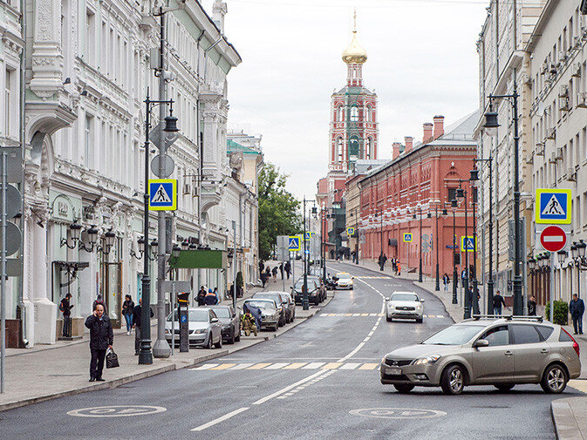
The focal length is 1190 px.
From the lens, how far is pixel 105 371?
2720cm

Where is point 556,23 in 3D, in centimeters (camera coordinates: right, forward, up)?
(1317, 6008, 990)

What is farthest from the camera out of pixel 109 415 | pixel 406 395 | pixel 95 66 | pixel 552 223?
pixel 95 66

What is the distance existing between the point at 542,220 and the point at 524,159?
172ft

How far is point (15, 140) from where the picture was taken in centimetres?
3656

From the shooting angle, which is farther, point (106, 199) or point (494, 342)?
point (106, 199)

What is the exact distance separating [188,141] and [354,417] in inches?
2023

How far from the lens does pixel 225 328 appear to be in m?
41.5

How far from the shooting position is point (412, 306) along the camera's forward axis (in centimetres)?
6044

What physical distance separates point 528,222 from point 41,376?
5529 cm

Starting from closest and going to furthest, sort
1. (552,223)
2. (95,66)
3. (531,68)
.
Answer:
(552,223), (95,66), (531,68)

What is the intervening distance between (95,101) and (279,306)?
47.8ft

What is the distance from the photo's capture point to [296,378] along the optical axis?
85.8ft

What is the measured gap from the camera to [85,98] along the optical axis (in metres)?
44.4

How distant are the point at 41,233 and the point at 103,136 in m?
9.87

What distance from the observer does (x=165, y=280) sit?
3299 cm

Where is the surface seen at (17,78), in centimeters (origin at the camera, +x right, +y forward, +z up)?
(-866, 3709, 443)

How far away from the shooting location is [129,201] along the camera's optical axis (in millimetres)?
52529

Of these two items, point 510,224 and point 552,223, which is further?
point 510,224

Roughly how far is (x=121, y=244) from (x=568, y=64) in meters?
21.8

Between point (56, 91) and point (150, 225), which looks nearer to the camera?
point (56, 91)

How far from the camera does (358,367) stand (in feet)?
100

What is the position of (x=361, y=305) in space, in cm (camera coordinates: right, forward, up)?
(449, 7882, -565)
